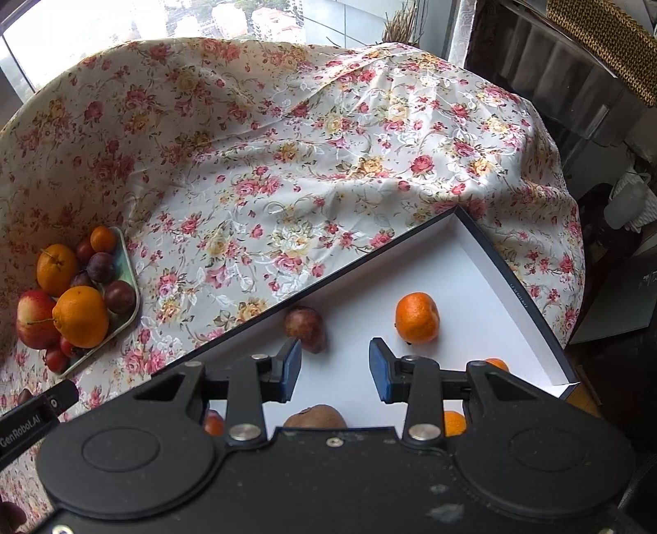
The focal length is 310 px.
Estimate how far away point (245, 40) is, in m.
0.33
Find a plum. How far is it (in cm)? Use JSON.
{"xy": [306, 325], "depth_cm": 24.0}
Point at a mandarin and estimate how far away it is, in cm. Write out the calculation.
Location: (417, 317)
Edges: (394, 321), (439, 315)
Size in the image = sqrt((439 - 394)^2 + (321 - 315)^2) = 45 px
Physical size: about 3.7 cm
Distance from the camera = focal length * physical size / size in the image = 310 * 3.7 / 45 = 25.5 cm
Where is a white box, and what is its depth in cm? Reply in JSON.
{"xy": [464, 263], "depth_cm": 29.0}
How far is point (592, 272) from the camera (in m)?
0.59
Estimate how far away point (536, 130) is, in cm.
30.7
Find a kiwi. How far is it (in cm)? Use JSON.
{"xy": [314, 417], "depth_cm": 20.7}
